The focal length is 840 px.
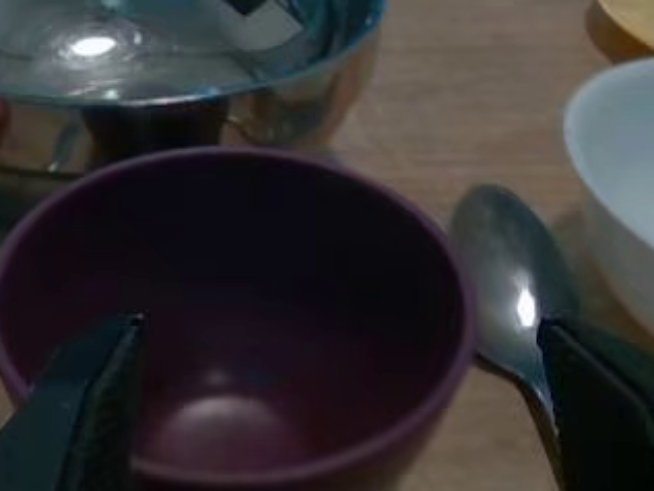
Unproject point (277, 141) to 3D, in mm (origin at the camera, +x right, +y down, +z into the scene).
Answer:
(-15, -30, 241)

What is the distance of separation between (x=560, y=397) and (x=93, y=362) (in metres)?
0.06

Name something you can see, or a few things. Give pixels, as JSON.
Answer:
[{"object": "dark purple cup", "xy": [227, 324]}]

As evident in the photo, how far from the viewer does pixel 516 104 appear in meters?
0.37

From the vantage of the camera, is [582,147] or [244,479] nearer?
[244,479]

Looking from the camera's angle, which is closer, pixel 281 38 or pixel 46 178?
pixel 46 178

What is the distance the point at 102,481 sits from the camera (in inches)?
3.22

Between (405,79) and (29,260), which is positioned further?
(405,79)

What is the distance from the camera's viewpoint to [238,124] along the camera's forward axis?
227mm

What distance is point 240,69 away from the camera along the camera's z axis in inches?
12.16

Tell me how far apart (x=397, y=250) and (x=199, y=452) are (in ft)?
0.22

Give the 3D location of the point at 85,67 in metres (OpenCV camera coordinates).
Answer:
(-0.089, -0.066, 0.302)

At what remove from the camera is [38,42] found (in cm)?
30.2

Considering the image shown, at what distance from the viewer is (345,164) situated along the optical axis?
316 millimetres

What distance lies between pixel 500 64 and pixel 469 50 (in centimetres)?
1.9

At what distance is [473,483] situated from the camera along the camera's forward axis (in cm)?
21.5

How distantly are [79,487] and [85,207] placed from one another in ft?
0.43

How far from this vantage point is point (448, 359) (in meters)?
0.16
